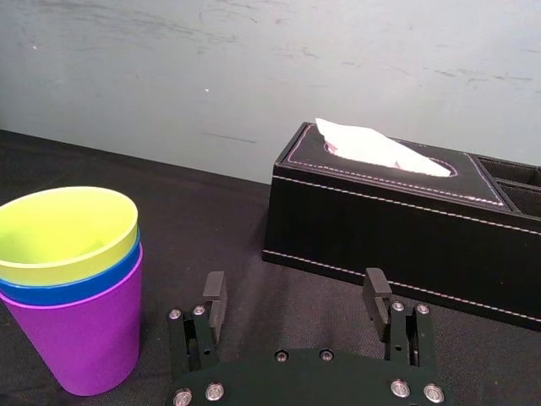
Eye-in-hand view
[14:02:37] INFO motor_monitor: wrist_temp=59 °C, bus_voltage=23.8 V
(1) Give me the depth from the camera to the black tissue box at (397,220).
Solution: 9.7 inches
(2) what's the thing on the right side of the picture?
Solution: it's a black tissue box with light stitching and a white tissue poking out.
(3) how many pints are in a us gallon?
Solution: there are 8 pints in a us gallon.
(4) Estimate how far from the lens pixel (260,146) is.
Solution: 26.9 inches
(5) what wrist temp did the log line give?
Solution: 59 °C
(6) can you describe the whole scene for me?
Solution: a dark cloth covers the surface in front of a scuffed grey wall. three nested cups in yellow-green, blue and purple stand on the left, and a black stitched tissue box sits on the right. the two open fingers of a black gripper reach in from the bottom.
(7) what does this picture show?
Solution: a robot gripper faces a black tissue box on a dark cloth, with a stack of colorful cups off to the left.
